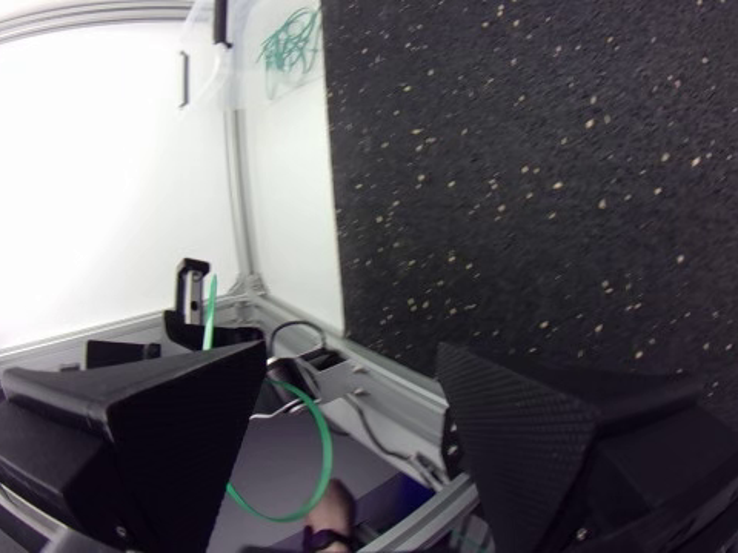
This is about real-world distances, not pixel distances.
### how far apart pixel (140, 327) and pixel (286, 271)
0.354m

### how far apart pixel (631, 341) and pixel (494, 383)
0.240m

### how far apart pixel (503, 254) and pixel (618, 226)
0.113m

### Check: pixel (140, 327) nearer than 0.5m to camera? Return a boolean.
false

